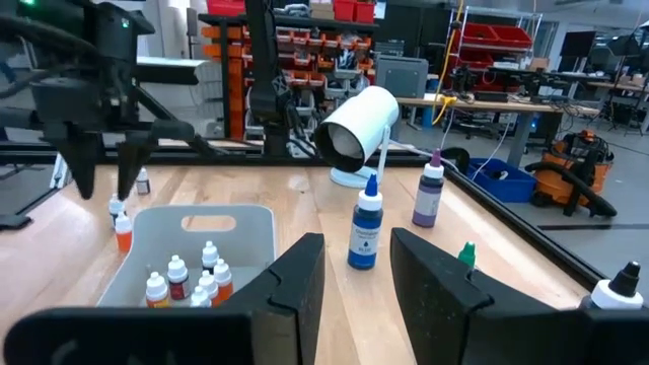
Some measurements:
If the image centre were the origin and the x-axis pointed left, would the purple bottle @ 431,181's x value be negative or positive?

Negative

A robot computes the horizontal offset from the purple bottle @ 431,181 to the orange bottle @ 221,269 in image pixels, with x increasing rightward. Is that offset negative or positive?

Negative

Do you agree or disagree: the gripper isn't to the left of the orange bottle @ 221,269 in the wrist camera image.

Agree

